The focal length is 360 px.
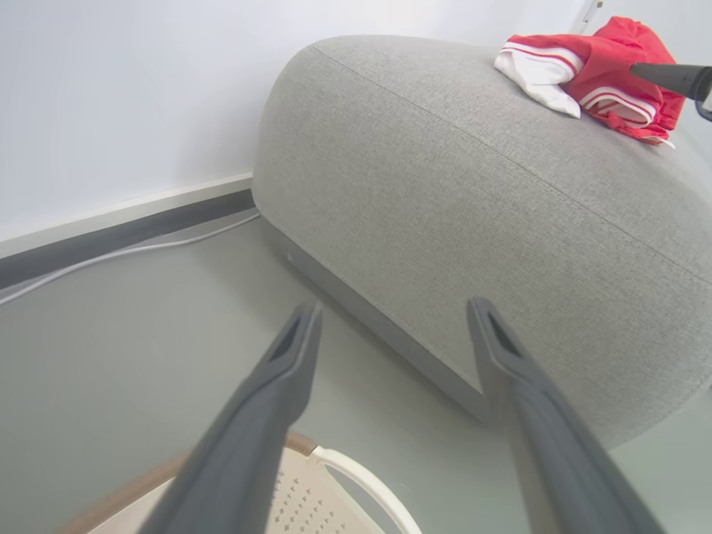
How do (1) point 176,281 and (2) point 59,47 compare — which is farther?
(1) point 176,281

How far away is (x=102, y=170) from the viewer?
49.8 cm

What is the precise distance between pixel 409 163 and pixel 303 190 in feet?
0.456

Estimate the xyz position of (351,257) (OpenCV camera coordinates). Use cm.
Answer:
(-0.4, -1.1, 41.3)

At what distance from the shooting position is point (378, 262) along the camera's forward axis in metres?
0.390

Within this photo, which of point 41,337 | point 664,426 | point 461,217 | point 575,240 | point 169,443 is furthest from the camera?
point 664,426

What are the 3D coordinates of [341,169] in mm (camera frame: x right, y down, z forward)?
(-13, -101, 383)

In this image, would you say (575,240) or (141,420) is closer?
(575,240)

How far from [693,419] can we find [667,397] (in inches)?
19.29

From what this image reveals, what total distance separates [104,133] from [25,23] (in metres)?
0.135

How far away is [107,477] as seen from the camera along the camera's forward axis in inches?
13.70

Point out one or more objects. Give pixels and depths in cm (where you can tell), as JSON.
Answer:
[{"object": "pale cable", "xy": [89, 259]}, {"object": "grey seat", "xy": [482, 193], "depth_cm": 30.6}]

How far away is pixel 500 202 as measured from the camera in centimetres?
29.9

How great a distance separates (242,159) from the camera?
25.82 inches

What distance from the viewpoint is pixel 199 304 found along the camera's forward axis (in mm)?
520

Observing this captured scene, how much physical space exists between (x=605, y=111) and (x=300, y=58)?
329 mm

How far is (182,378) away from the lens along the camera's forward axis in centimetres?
43.7

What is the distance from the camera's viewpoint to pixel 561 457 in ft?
0.185
